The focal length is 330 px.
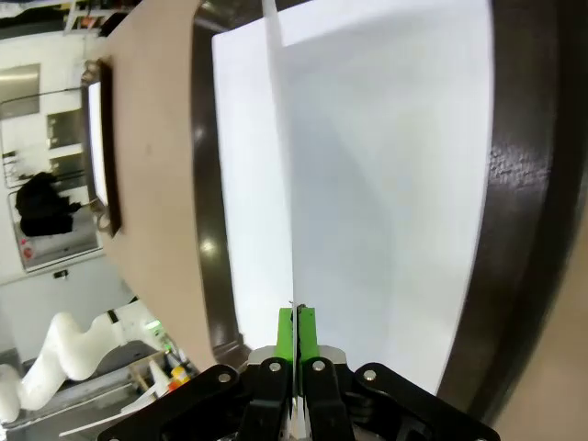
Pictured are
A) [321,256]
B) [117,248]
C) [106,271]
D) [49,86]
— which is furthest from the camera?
[106,271]

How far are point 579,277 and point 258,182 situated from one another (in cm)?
22.7

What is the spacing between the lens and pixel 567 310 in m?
0.12

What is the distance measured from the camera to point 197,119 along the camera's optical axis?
27.1cm

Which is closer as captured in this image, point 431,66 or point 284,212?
point 431,66

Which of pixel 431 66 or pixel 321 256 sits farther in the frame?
pixel 321 256

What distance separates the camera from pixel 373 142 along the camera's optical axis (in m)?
0.18

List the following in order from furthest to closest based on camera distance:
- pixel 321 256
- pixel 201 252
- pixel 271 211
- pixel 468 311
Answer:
pixel 201 252
pixel 271 211
pixel 321 256
pixel 468 311

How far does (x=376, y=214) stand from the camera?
18.7 cm

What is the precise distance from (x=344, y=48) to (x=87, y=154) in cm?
84.2

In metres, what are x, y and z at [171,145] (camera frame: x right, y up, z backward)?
(-0.155, 0.105, -0.381)

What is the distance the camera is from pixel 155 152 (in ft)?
1.39

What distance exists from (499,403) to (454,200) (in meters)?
0.12

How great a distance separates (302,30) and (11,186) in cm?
439.4

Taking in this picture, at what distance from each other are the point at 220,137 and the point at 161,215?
8.95 inches

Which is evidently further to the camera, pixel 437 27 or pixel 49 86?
pixel 49 86

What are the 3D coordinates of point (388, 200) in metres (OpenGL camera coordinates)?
(0.051, 0.017, -0.179)

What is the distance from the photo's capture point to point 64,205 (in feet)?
10.93

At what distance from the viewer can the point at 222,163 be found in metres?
0.29

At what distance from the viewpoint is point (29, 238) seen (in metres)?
3.30

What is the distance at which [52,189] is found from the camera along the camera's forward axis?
3219 millimetres

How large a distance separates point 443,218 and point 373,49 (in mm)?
99

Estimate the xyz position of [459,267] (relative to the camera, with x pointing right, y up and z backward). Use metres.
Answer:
(0.084, -0.019, -0.155)
